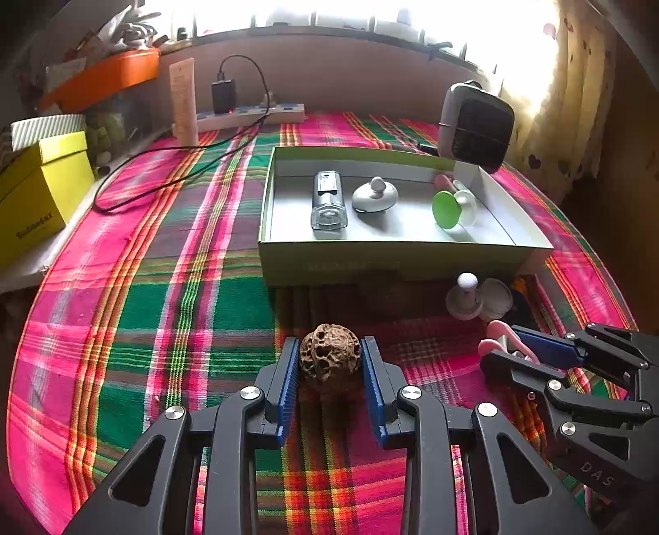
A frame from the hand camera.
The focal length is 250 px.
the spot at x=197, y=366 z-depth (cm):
11.8
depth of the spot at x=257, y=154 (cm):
28.2
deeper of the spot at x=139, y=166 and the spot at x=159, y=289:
spot at x=139, y=166
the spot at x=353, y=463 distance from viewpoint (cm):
9.3
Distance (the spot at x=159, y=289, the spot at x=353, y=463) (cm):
15.8
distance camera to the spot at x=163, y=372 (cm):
11.2
